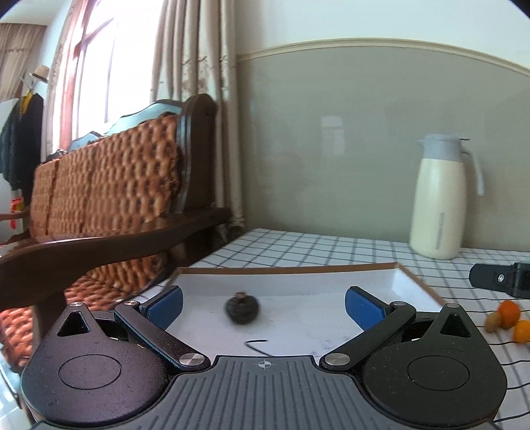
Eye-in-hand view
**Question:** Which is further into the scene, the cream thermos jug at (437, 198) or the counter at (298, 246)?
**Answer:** counter

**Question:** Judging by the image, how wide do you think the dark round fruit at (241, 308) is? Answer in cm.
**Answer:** 4.1

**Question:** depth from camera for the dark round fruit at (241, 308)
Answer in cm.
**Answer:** 28.2

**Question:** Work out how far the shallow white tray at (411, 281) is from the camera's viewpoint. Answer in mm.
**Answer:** 299

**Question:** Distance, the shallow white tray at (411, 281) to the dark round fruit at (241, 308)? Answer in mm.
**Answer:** 233

